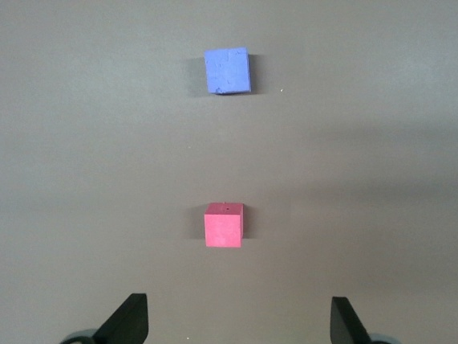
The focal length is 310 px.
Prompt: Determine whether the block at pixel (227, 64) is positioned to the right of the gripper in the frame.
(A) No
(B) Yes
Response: A

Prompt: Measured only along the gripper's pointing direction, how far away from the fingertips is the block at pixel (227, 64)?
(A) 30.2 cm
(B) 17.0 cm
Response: A

